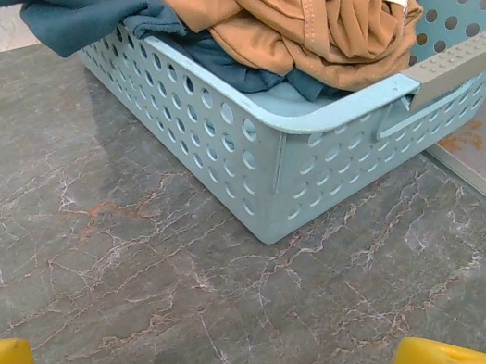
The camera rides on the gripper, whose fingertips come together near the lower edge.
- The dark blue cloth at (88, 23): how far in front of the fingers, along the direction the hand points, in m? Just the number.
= 0.142
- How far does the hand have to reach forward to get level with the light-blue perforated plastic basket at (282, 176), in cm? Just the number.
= 7.2
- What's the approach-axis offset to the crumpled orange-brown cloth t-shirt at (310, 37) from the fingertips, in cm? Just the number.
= 15.9
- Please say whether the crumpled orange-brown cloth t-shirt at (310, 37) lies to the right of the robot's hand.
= Yes
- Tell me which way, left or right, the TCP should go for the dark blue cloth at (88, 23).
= left
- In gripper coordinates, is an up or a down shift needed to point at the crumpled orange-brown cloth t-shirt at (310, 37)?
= up
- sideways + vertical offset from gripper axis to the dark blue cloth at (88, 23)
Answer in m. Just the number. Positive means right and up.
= -0.064, 0.082
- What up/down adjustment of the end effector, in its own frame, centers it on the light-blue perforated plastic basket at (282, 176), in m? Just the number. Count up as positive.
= 0.024
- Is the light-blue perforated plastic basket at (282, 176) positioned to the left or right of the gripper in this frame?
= right
